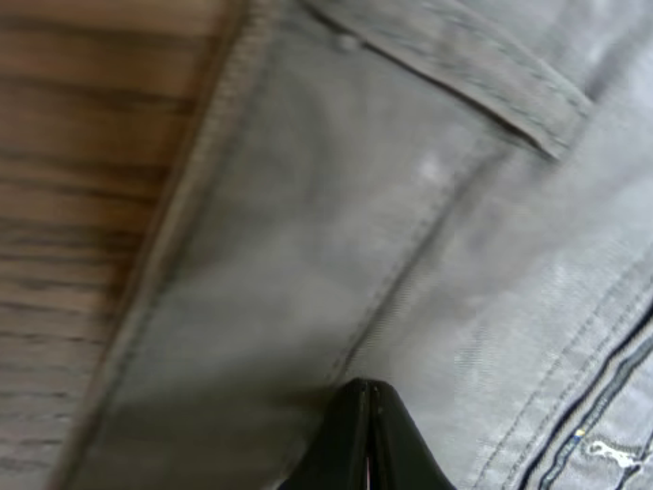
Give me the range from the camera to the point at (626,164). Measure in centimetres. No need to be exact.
10 centimetres

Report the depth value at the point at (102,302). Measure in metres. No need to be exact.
0.09 metres

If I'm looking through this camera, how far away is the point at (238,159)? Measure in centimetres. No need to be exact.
8 centimetres

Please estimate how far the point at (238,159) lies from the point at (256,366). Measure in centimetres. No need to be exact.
4 centimetres

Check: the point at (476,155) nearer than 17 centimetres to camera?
yes

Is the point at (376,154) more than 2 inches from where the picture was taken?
yes

